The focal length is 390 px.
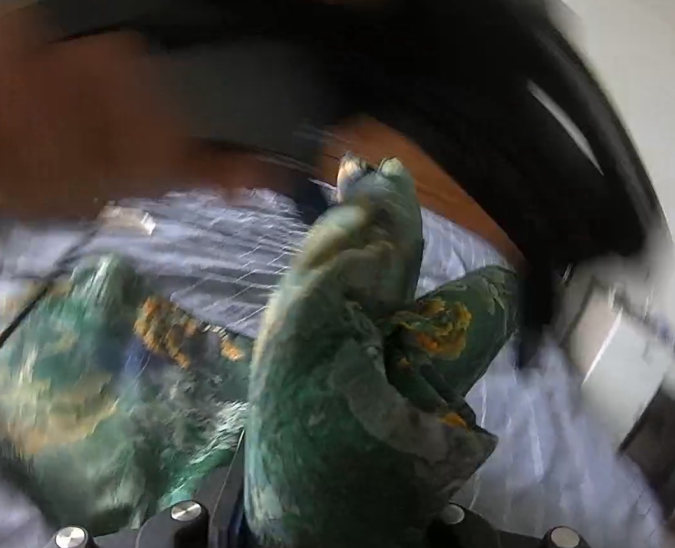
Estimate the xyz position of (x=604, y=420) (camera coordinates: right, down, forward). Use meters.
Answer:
(1.339, 0.661, 1.498)

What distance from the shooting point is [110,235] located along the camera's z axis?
59.4 centimetres

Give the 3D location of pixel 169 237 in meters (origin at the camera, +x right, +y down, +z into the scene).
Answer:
(-0.312, -0.076, 0.684)

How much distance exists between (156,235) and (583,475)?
2.725ft

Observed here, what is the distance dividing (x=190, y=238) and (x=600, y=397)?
1.85 metres

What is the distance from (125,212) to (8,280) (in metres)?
0.37

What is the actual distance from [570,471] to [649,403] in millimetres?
1606

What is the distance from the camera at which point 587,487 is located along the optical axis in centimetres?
41.8

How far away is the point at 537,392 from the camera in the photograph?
717 millimetres

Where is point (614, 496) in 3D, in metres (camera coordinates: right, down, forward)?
(0.432, 0.314, 0.411)

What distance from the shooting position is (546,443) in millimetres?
510

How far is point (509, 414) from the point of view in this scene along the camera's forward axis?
56.5 centimetres

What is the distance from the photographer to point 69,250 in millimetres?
502

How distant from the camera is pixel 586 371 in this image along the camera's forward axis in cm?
153.6

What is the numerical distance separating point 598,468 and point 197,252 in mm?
796

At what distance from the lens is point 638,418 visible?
143.7 cm

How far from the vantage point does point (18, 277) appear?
383 millimetres
